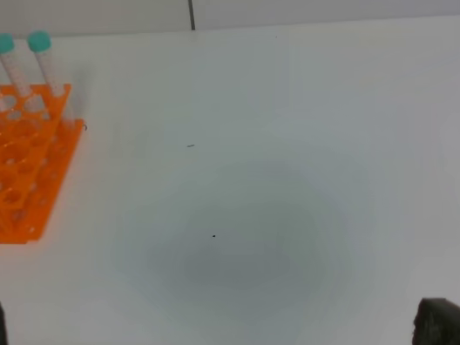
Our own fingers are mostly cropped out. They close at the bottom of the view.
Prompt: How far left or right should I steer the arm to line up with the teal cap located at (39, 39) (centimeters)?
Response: Probably 14.4 centimeters to the left.

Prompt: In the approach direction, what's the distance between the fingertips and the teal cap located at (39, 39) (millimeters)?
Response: 420 millimeters from the fingertips.

